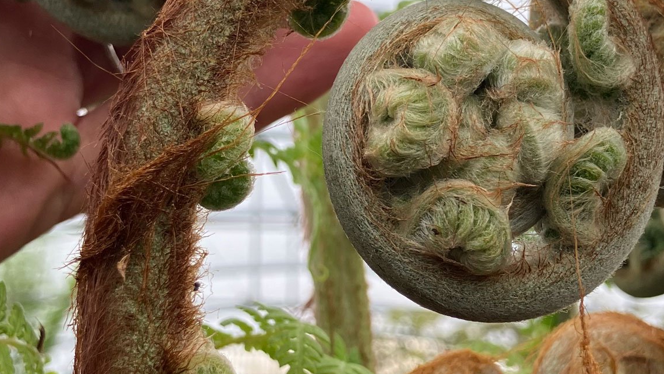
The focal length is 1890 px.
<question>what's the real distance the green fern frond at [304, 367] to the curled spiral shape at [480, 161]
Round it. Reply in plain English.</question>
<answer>Roughly 4 in in a straight line.</answer>
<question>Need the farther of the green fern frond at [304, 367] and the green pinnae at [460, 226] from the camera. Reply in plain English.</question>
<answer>Farther: the green fern frond</answer>
